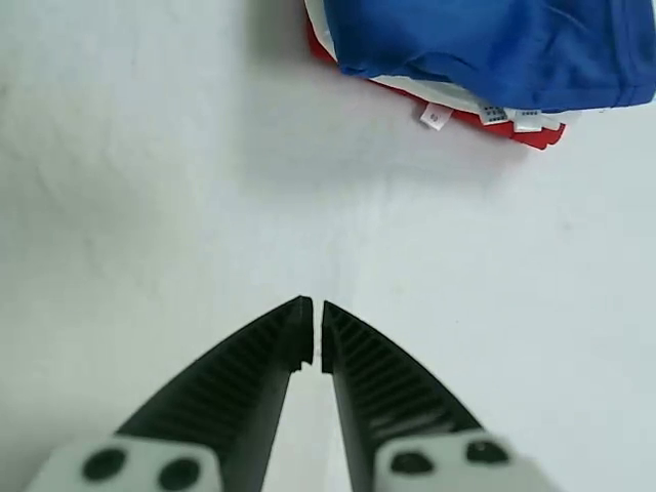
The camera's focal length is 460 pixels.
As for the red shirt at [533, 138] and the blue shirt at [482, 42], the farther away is the red shirt.
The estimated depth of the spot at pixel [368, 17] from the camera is eighteen centimetres.
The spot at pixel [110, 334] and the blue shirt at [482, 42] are twenty-two centimetres apart.
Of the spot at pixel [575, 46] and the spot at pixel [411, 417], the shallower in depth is the spot at pixel [411, 417].
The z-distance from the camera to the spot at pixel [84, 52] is twenty-four centimetres.
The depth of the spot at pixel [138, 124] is twenty-four centimetres.
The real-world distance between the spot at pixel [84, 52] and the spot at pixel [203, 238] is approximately eleven centimetres.
